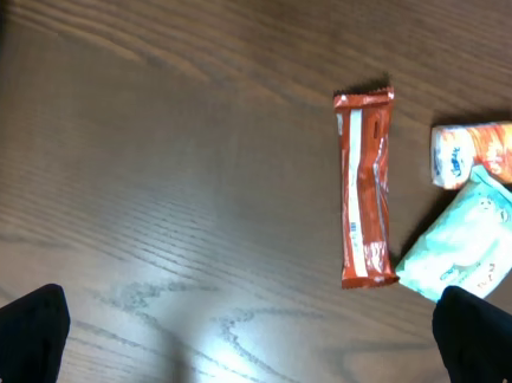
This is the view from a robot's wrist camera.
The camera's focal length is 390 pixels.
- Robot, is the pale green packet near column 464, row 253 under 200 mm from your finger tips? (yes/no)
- no
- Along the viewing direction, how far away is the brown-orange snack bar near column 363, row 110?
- 343 mm
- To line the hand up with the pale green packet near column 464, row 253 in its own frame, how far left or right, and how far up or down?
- right 182 mm and down 134 mm
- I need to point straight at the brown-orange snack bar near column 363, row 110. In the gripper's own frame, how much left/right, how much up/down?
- right 102 mm and down 30 mm
